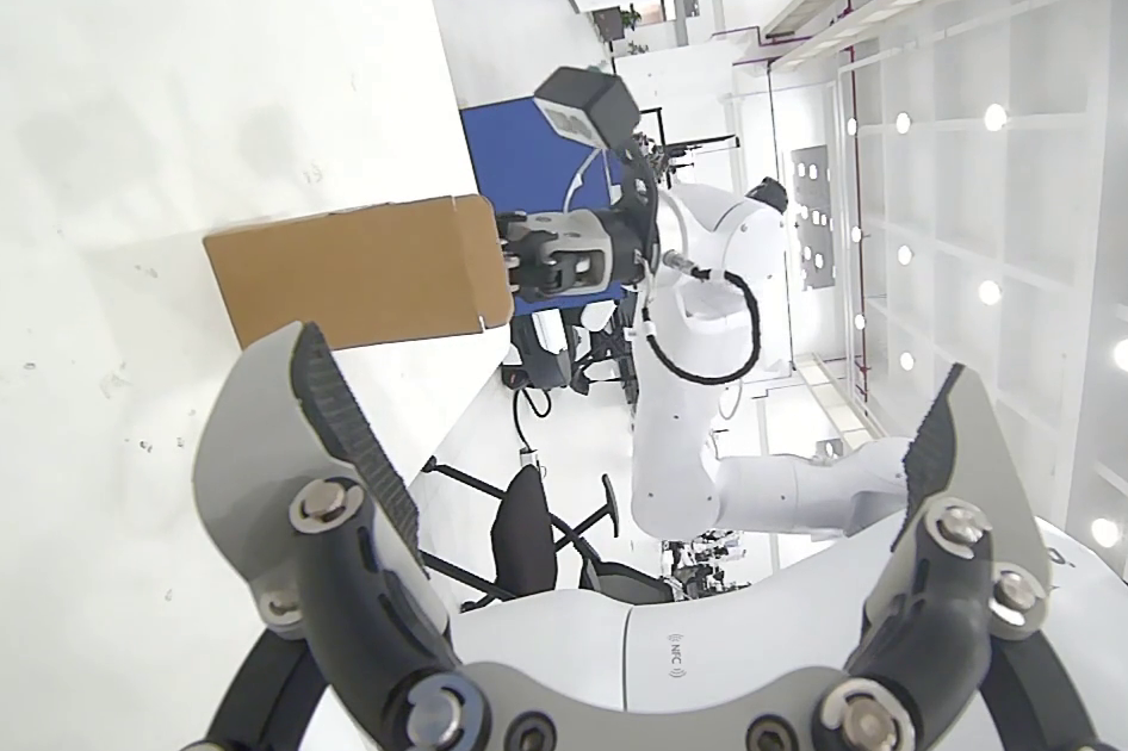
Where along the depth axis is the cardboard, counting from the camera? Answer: 338mm.
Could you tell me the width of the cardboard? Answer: 81mm.
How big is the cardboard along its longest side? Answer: 173mm.
